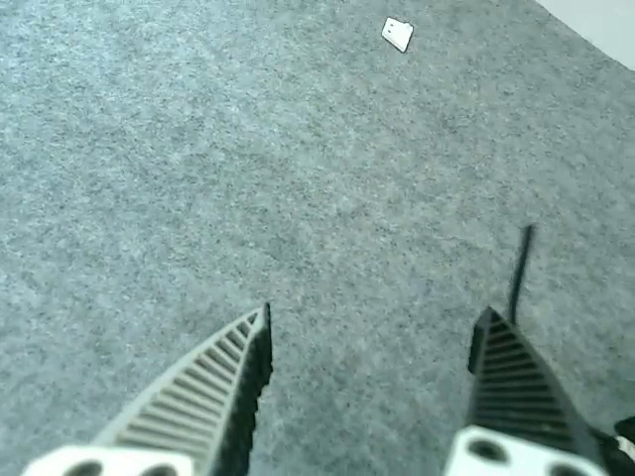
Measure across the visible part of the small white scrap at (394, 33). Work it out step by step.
Physical size ≈ 1.4 cm
Opposite edges: (383, 29), (408, 39)
Size in pixels = √((408 - 383)² + (39 - 29)²) = 27 px
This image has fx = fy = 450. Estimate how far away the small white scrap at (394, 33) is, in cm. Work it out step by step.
Distance from the camera = focal length · physical size / size in pixels = 450 · 1.4 / 27 = 23.3 cm
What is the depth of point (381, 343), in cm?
17.5
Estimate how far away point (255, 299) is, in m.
0.17
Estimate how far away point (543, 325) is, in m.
0.20
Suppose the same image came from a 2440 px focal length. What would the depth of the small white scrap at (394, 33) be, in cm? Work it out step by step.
Distance from the camera = focal length · physical size / size in pixels = 2440 · 1.4 / 27 = 126.5 cm
